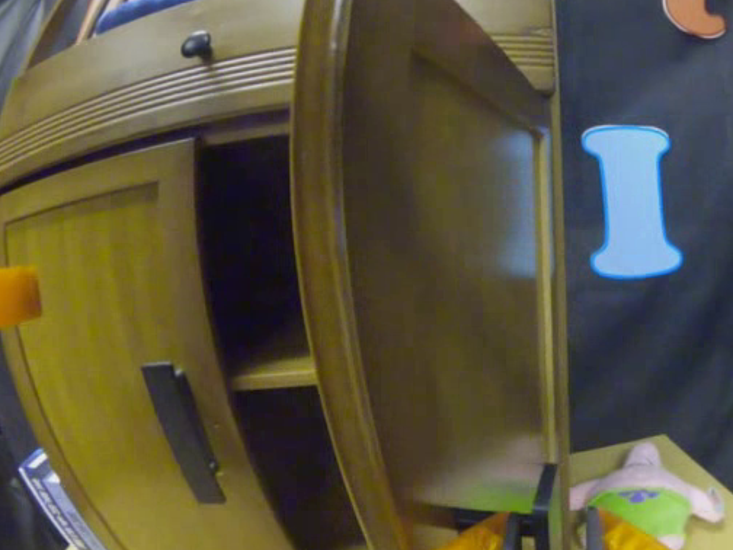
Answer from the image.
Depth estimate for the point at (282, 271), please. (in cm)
about 61.6 cm
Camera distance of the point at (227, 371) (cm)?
about 39.0 cm
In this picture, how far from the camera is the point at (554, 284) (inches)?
about 13.7 in
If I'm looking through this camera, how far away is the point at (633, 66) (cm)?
about 68.6 cm
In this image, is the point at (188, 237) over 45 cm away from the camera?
no
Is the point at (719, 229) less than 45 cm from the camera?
no
